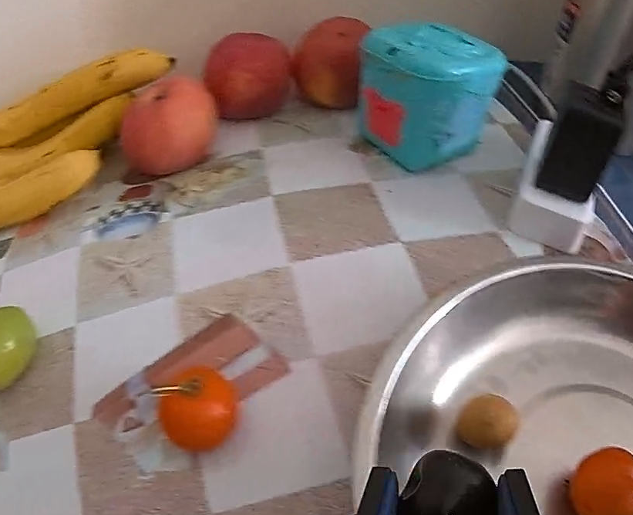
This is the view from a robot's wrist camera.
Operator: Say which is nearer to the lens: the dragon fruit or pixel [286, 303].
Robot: no dragon fruit in view
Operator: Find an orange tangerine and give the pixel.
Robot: [609, 486]
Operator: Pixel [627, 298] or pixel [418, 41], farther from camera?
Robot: pixel [418, 41]
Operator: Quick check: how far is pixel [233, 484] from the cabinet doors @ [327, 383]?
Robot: no cabinet doors in view
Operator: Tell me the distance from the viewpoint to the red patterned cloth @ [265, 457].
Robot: not found
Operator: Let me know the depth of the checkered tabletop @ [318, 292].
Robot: around 25.5 cm
